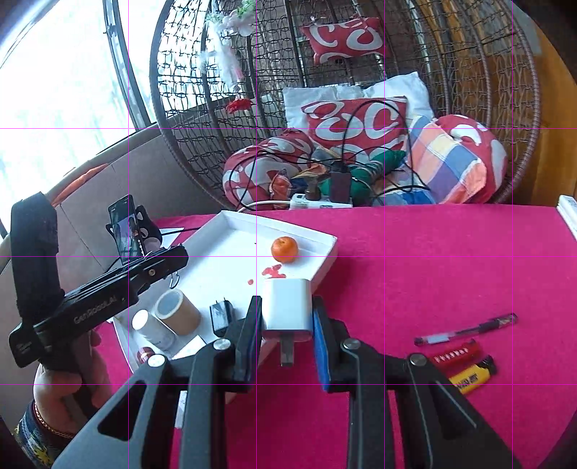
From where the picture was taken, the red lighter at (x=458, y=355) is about 0.144 m away.
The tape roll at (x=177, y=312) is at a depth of 0.249 m.
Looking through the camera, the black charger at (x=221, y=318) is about 0.258 m away.
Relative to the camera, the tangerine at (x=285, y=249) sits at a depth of 0.318 m.
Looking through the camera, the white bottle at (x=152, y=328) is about 0.233 m away.
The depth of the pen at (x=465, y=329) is 0.168 m.
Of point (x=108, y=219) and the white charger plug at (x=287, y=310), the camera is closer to the white charger plug at (x=287, y=310).
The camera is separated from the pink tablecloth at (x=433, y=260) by 0.256 m.
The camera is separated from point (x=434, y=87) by 0.516 m.
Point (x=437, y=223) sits 0.301 m from the camera.
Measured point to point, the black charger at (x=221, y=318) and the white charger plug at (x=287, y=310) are 0.186 m apart.
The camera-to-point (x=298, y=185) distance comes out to 0.510 m.
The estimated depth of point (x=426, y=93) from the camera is 0.538 m.
